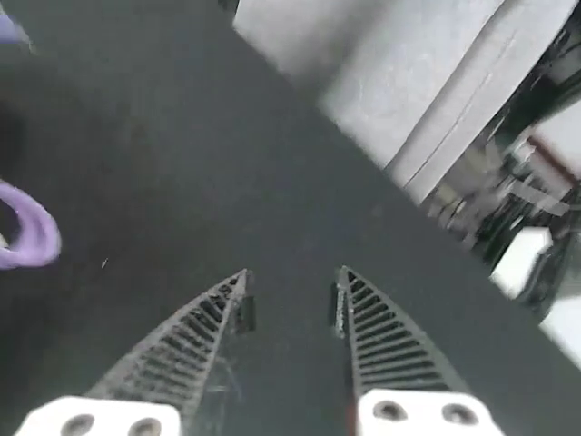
Question: What's the depth of the surface at <504, 44> in this frame?
[A] 23.7 cm
[B] 11.3 cm
[C] 104.1 cm
[D] 49.7 cm
Answer: D

Question: Checking: how far is the surface at <306, 21> from my camera right now?
[A] 113.9 cm
[B] 443.5 cm
[C] 57.7 cm
[D] 224.8 cm
Answer: C

Question: Depth of the surface at <466, 342> from the viewer?
[A] 18.8 cm
[B] 34.0 cm
[C] 5.8 cm
[D] 10.4 cm
Answer: B

Question: Guess how far the surface at <52, 159> is from the lens.
[A] 15.8 cm
[B] 28.7 cm
Answer: B

Question: distance camera the surface at <311, 419>
[A] 10.2 cm
[B] 6.1 cm
[C] 28.1 cm
[D] 16.9 cm
Answer: C

Question: What distance separates the surface at <311, 419> from the surface at <466, 342>?
[A] 7.9 cm
[B] 50.5 cm
[C] 14.7 cm
[D] 27.3 cm
Answer: C

Question: Work out which of the surface at <356, 112> and the surface at <84, 220> is closer to the camera.
[A] the surface at <356, 112>
[B] the surface at <84, 220>
Answer: B

Question: How far off is the surface at <356, 112> from the surface at <504, 44>?
[A] 32.7 cm
[B] 21.2 cm
Answer: B

